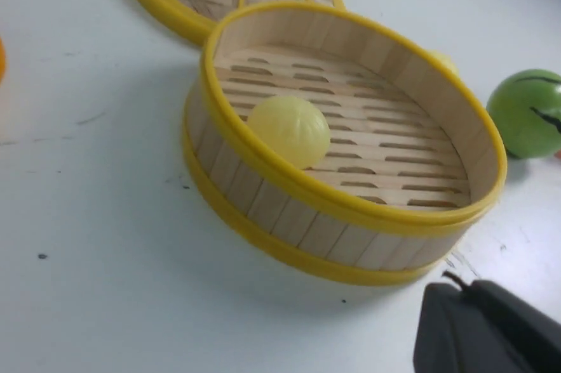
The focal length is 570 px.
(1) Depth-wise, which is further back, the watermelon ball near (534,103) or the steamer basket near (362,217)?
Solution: watermelon ball
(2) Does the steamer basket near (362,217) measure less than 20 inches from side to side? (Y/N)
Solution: Y
